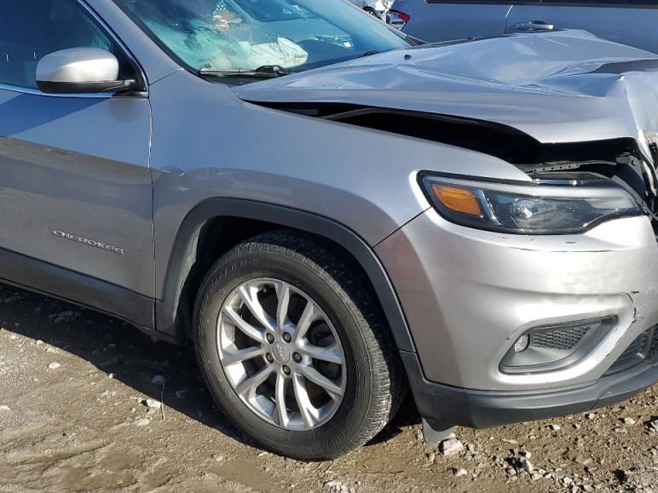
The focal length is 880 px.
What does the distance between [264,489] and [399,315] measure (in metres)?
0.83

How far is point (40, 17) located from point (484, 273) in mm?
2211

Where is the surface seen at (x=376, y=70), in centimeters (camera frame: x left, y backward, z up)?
(-17, -316, 63)

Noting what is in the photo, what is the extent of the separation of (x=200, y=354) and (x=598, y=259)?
4.73 ft

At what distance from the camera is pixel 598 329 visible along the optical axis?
8.98ft

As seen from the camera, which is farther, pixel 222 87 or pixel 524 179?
pixel 222 87

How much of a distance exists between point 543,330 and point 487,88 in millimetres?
780

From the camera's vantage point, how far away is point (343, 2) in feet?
14.4

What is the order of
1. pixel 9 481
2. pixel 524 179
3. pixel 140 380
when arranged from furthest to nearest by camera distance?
pixel 140 380 > pixel 9 481 > pixel 524 179

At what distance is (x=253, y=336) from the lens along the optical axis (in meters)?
3.09

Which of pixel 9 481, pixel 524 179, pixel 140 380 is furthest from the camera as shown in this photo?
pixel 140 380

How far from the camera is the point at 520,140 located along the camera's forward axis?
2812 millimetres

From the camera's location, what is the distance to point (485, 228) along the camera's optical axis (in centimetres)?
259

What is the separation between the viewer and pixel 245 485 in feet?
10.1

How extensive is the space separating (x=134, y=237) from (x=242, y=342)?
0.57 metres

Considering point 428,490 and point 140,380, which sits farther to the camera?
point 140,380

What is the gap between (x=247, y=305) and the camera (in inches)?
121

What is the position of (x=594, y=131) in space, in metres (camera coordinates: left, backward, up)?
(-0.79, -2.71, 0.35)

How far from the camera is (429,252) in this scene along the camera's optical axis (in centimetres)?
263

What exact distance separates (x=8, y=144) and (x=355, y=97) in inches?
62.7

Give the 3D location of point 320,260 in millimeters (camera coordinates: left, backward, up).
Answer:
(30, -2857, -46)

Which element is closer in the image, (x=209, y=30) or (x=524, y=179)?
(x=524, y=179)

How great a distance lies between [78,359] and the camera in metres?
4.06
